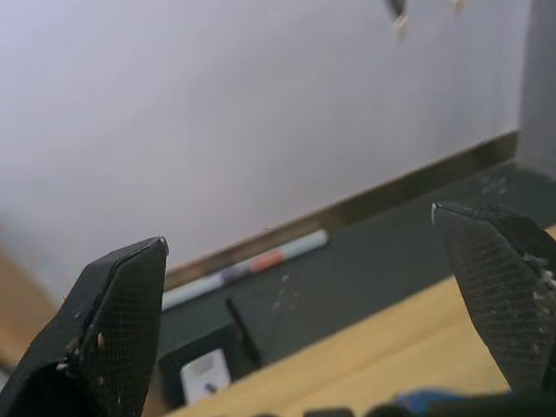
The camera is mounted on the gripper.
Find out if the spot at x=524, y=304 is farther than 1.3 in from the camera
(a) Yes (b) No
a
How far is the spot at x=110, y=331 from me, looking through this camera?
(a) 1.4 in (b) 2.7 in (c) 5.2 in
b
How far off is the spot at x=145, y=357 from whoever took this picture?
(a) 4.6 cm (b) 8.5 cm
b
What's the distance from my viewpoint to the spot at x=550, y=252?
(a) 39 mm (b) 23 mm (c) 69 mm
c
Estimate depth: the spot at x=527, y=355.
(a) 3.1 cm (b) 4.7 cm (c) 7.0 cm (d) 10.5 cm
c
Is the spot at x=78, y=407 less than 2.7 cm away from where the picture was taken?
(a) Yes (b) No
b
